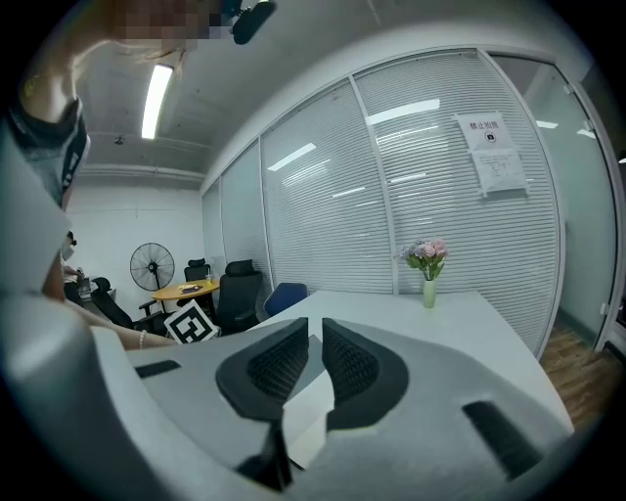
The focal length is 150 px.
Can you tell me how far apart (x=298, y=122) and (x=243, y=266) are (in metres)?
1.497

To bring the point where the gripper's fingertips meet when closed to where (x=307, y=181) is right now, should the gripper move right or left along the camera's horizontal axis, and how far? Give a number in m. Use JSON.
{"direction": "left", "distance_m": 0.050}

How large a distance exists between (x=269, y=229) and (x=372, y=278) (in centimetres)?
100.5

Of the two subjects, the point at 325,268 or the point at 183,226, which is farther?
the point at 183,226

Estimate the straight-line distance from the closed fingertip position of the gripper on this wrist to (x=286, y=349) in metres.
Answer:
0.032

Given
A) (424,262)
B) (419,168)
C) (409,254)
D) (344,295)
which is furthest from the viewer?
(344,295)

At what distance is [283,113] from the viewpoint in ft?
3.739

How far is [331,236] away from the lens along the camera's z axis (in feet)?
3.323

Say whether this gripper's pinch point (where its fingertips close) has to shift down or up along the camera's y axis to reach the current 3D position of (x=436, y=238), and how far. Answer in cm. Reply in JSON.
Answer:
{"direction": "up", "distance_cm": 10.2}

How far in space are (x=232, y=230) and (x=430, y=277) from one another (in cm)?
208.3

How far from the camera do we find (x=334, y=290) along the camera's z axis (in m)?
1.032

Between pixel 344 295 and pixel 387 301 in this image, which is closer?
pixel 387 301

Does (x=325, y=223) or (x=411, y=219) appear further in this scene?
(x=325, y=223)

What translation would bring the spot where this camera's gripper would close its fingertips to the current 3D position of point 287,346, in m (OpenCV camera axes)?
(-0.010, 0.007, -0.027)

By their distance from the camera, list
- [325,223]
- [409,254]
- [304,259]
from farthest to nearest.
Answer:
[304,259] > [325,223] > [409,254]

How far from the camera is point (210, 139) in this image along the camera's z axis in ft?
7.769

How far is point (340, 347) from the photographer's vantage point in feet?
0.270

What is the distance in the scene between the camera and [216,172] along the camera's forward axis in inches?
81.85

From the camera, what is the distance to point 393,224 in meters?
0.777

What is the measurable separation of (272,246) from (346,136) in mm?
1099

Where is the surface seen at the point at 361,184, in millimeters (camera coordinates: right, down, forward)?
(289, -394, 859)

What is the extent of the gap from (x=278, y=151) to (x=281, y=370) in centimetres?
157.2

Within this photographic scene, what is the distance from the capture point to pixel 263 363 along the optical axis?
0.061 meters

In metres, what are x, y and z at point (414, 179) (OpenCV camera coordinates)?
(0.548, -0.376, 0.685)

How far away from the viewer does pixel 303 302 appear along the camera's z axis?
87.7 centimetres

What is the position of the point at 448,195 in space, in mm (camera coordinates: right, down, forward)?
(695, -273, 590)

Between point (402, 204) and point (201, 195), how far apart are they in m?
3.515
